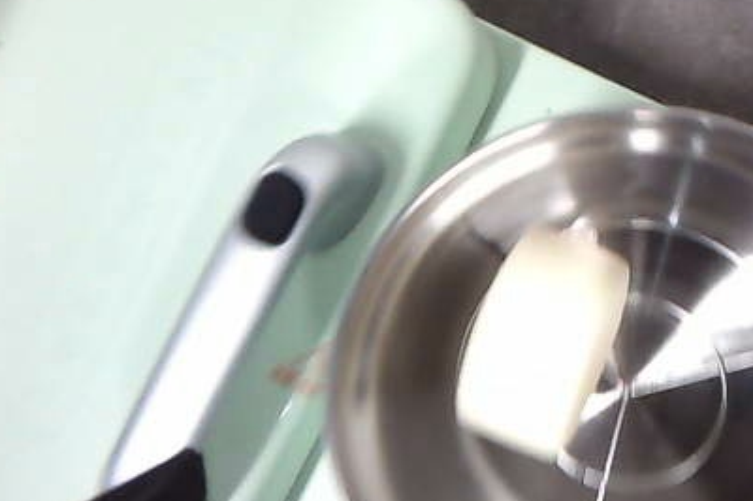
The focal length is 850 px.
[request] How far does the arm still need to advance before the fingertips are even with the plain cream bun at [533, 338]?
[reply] 0.094 meters.
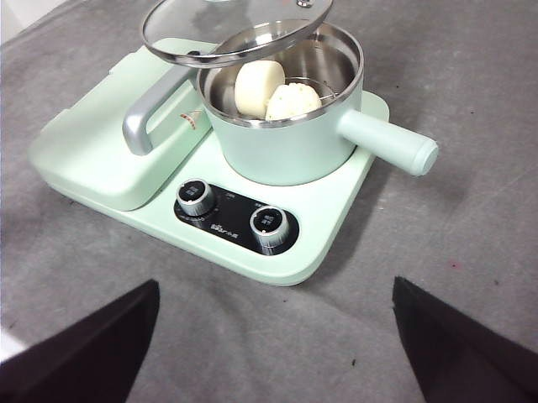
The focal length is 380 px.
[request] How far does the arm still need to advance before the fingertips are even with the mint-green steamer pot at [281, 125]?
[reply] 0.212 meters.
